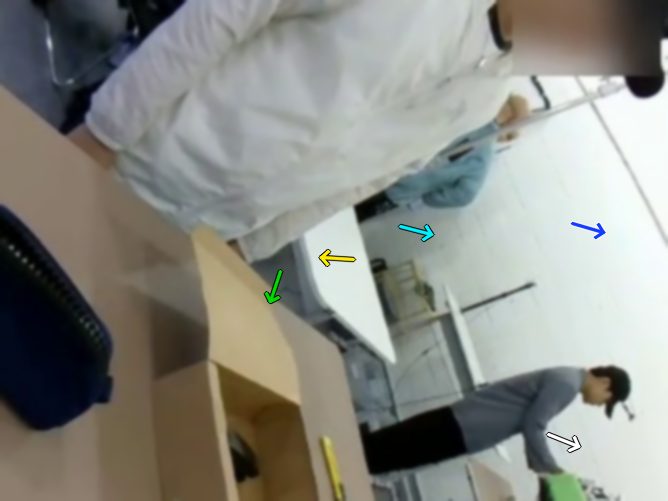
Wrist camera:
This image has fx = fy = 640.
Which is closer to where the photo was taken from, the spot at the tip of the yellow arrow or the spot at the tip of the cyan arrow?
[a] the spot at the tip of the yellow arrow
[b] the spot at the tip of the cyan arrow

a

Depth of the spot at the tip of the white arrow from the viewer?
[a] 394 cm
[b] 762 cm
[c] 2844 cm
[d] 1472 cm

a

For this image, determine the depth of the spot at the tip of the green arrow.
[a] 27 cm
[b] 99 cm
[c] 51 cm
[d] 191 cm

b

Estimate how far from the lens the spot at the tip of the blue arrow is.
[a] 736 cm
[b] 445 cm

b

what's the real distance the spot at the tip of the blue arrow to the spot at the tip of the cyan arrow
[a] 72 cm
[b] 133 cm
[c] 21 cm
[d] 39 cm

b

